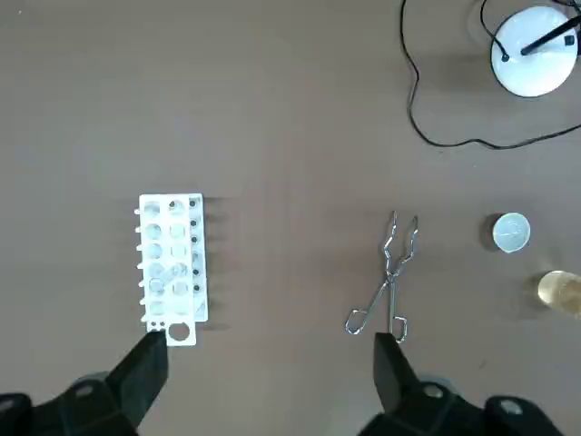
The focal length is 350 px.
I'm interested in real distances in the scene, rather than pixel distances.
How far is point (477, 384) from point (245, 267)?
48.3 cm

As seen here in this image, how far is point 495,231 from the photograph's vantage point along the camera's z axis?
1.951 ft

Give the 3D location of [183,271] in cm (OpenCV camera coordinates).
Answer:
(-15.6, 6.9, 50.7)

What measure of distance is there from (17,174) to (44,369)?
0.34 meters

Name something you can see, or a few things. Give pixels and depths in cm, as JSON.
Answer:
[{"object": "white tube rack", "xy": [173, 256], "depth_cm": 50.4}]

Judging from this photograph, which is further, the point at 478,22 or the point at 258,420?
the point at 258,420

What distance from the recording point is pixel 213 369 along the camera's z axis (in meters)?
0.63

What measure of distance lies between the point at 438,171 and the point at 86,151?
589mm

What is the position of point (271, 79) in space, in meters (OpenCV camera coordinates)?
(-0.033, -0.233, 0.571)

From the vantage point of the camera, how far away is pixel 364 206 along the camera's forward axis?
23.72 inches

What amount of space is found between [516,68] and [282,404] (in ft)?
2.31

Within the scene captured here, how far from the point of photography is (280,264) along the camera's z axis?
23.95 inches

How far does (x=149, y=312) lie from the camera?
20.26 inches

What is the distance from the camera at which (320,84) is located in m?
0.58

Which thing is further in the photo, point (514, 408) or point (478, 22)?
point (478, 22)

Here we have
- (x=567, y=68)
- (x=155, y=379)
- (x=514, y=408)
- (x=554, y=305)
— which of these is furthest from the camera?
(x=554, y=305)

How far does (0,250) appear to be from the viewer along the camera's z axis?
586 mm

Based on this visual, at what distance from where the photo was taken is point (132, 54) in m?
0.56
